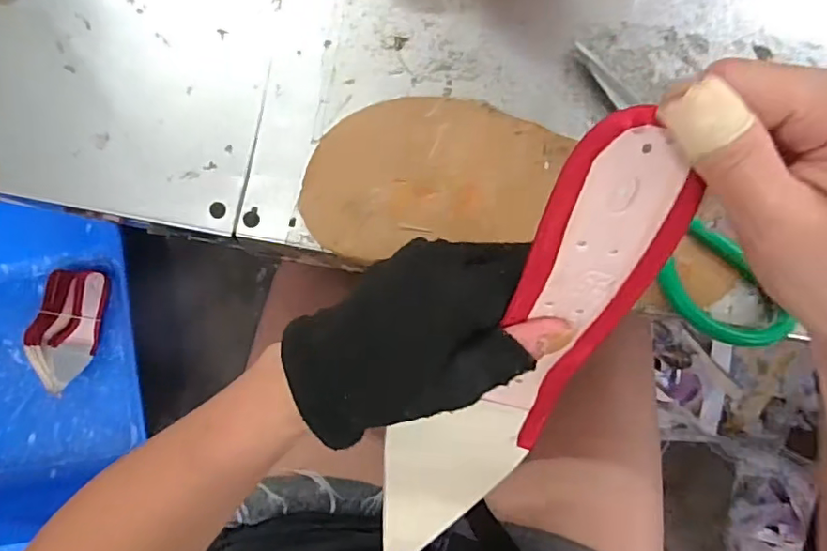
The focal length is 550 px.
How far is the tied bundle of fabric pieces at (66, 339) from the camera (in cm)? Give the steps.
Edge pixels: (99, 270), (47, 391)
True size ≈ 25.0 cm
Apparent size = sqrt((99 - 47)^2 + (391 - 270)^2) = 132 px
Depth = focal length * true size / apparent size = 550 * 25.0 / 132 = 104.2 cm
